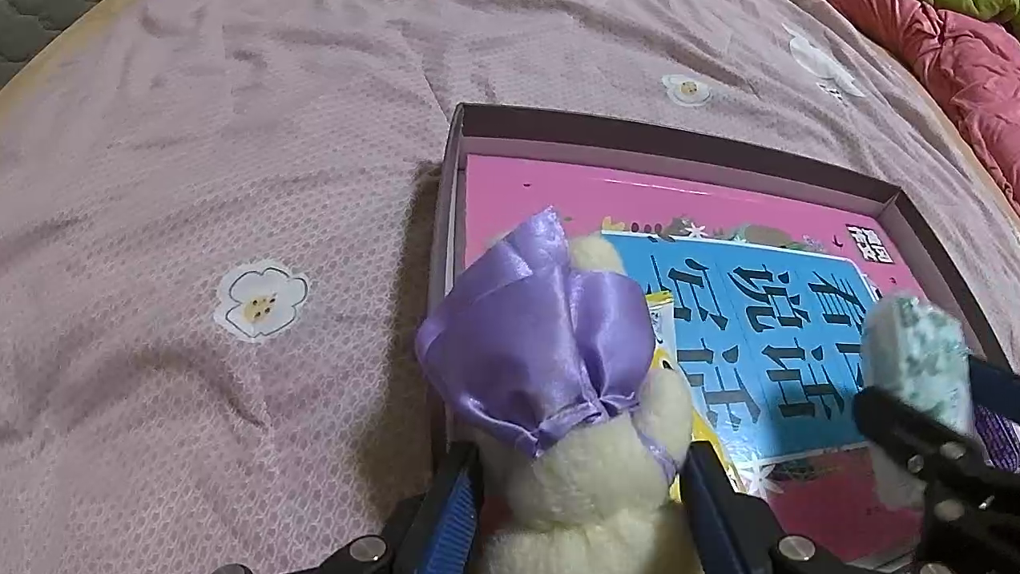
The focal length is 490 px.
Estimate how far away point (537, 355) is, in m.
0.097
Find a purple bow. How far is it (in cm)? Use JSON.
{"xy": [534, 346], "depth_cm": 9.7}
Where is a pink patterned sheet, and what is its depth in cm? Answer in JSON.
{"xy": [199, 198], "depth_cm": 15.7}
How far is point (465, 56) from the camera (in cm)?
26.5
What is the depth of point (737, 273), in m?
0.226
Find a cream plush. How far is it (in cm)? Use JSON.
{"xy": [591, 571], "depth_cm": 9.2}
